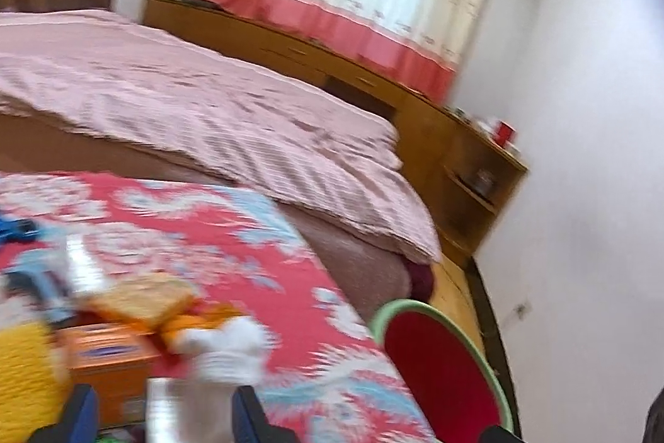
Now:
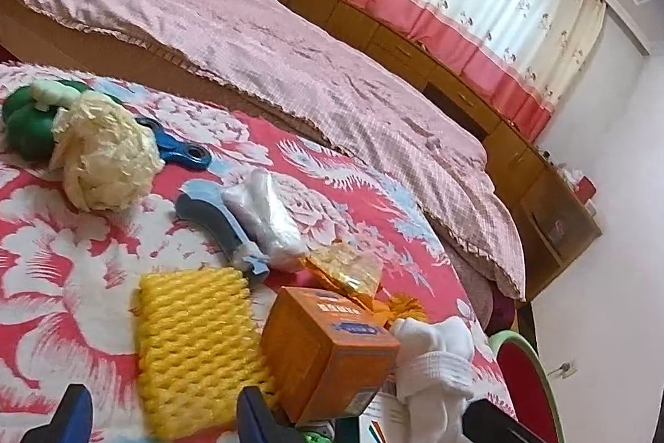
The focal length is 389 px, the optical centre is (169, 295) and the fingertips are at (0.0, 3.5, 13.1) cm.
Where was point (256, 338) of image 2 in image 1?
[54, 372]
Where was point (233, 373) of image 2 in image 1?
[34, 401]
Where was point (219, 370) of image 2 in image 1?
[23, 400]
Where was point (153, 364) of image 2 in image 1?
out of view
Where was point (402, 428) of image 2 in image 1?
[200, 425]
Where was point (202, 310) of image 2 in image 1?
[10, 359]
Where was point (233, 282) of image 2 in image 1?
[35, 333]
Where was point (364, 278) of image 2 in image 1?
[151, 303]
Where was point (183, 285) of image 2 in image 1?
out of view
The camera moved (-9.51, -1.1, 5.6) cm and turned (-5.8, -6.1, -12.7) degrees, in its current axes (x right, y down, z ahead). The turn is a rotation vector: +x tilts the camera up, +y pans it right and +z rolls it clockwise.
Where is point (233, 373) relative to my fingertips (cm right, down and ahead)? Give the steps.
In image 1: (34, 401)
Lens distortion: too large to triangulate
Depth ≈ 16.8 cm
Right of the camera = (x - centre x) × depth / focal length = (233 - 169) × 16.8 / 389 = 2.8 cm
Down from the camera = (y - centre y) × depth / focal length = (373 - 295) × 16.8 / 389 = 3.4 cm
From the fingertips = (right, down, depth) - fingertips = (2.8, 3.4, 16.8) - (0.0, 3.5, 13.1) = (2.8, -0.1, 3.7) cm
Between the fingers? no
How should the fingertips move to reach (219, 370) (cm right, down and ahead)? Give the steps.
In image 1: (23, 400)
Lens distortion: too large to triangulate
Depth ≈ 16.9 cm
Right of the camera = (x - centre x) × depth / focal length = (219 - 169) × 16.9 / 389 = 2.2 cm
Down from the camera = (y - centre y) × depth / focal length = (370 - 295) × 16.9 / 389 = 3.3 cm
From the fingertips = (right, down, depth) - fingertips = (2.2, 3.3, 16.9) - (0.0, 3.5, 13.1) = (2.2, -0.2, 3.8) cm
Between the fingers? no
